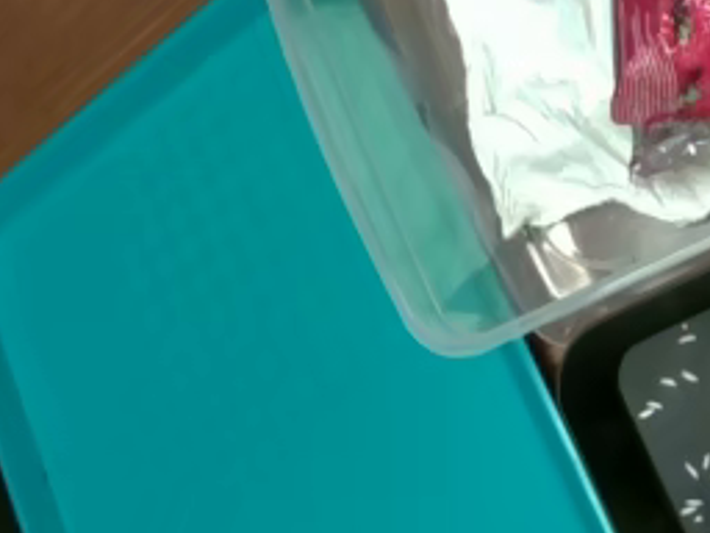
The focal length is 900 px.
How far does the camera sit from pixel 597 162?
329mm

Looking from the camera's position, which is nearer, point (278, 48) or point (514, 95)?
point (514, 95)

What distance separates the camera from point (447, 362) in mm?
377

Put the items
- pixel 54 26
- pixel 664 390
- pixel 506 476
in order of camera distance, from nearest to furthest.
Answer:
1. pixel 664 390
2. pixel 506 476
3. pixel 54 26

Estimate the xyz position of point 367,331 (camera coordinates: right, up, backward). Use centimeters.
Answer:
(0.7, -2.9, -39.9)

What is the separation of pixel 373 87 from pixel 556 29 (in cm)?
7.5

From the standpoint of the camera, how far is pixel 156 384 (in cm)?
46.6

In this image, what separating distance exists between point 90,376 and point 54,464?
55mm

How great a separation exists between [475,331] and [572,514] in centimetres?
11.8

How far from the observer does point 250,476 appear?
1.417ft

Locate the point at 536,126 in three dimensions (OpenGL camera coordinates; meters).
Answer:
(0.071, 0.054, -0.342)

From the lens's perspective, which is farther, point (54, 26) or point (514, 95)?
point (54, 26)

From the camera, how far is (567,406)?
335 mm

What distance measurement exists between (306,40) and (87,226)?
23.5 centimetres

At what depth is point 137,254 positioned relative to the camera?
18.72 inches

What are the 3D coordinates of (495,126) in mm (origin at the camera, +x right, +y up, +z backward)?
(55, 55, -349)

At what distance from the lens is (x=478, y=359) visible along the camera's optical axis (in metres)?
0.369

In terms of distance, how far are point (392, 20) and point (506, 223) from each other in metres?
0.101

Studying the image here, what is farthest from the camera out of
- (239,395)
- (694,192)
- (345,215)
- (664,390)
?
(239,395)

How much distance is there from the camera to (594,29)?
0.333 meters

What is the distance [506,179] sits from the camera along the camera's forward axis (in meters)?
0.349

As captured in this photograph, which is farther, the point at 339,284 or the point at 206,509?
the point at 206,509

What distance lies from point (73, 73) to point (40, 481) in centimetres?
22.1
